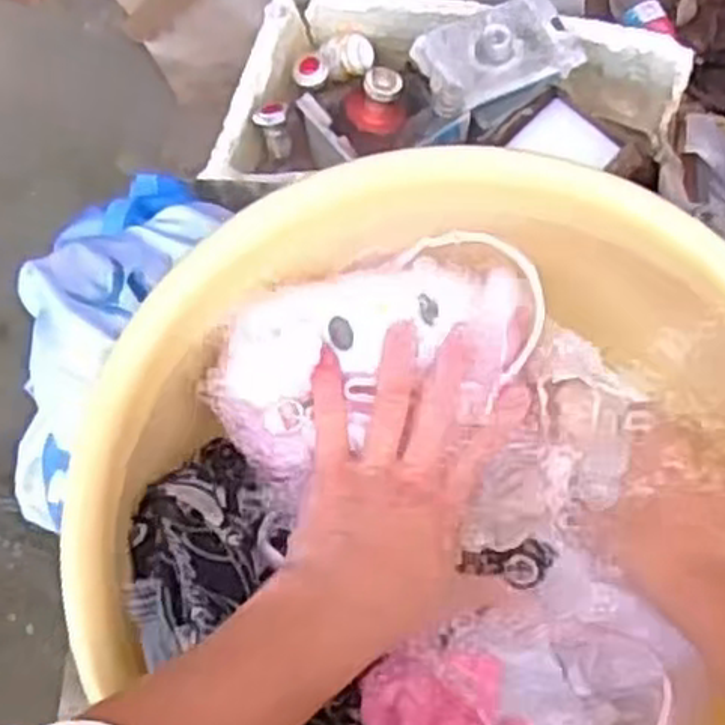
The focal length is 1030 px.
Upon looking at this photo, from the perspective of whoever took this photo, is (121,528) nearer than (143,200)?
Yes

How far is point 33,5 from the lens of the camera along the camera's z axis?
1793 millimetres

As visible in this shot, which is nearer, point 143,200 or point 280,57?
point 143,200

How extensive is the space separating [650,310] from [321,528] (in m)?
0.21

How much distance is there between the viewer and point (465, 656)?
49.9cm

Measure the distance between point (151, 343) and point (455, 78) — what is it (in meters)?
0.88

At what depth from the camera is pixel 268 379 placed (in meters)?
0.55

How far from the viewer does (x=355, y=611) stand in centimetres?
47.0

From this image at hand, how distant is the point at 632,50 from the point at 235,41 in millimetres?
641

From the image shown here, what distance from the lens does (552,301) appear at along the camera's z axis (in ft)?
1.89

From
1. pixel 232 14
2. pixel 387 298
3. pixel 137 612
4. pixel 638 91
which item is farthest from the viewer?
pixel 232 14

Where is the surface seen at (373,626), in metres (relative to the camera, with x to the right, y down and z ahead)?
(0.005, 0.123, 0.480)

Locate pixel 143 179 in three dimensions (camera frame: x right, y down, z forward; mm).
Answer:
(-243, -204, 1158)

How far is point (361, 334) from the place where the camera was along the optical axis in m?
0.56

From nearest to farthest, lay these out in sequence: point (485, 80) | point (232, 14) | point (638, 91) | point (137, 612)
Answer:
point (137, 612)
point (485, 80)
point (638, 91)
point (232, 14)

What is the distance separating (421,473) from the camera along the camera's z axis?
0.54m

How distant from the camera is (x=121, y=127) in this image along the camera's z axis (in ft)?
5.75

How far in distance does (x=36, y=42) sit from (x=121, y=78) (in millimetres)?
168

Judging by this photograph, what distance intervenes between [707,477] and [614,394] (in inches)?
2.51

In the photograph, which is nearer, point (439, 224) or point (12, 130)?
point (439, 224)

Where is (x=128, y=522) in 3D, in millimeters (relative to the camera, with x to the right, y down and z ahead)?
(-115, 79, 515)

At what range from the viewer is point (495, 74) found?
1.30 m

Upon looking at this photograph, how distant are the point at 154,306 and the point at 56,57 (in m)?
1.39
